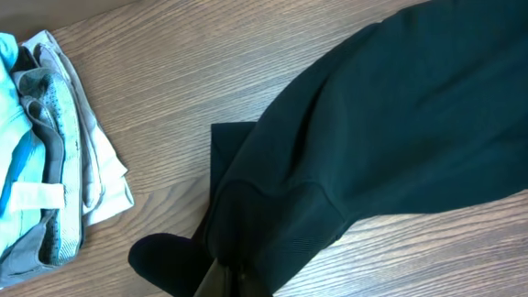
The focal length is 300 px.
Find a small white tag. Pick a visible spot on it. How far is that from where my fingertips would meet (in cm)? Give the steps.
Where the fingertips would meet: at (232, 271), depth ≈ 9.5 cm
Small white tag: at (34, 195), depth ≈ 29.5 cm
Forward = object depth - fingertip depth = 29.5 - 9.5 = 20.0 cm
Right of the fingertips ≈ -20.1 cm
Down from the fingertips ≈ -0.4 cm
Straight-line distance = sqrt(forward^2 + right^2 + down^2) = sqrt(20.0^2 + (-20.1)^2 + (-0.4)^2) = 28.4 cm
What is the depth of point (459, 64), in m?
0.325
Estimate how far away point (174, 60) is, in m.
0.394
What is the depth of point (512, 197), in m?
0.363
